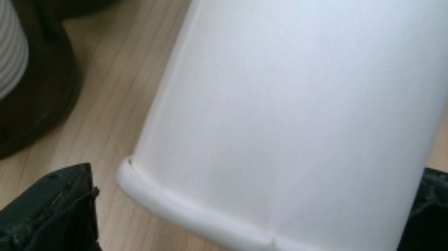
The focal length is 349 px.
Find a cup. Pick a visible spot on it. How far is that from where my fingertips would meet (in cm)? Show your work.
Where the fingertips would meet: at (239, 182), depth ≈ 11.2 cm
Cup: at (301, 120), depth ≈ 6.4 cm
Forward = object depth − fingertip depth = 6.4 − 11.2 = -4.8 cm
Right of the fingertips ≈ 0.7 cm
Down from the fingertips ≈ -1.2 cm
Distance = √(forward² + right² + down²) = √((-4.8)² + 0.7² + (-1.2)²) = 5.0 cm
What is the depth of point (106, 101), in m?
0.191
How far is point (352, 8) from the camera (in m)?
0.061
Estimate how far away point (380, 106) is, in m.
0.064
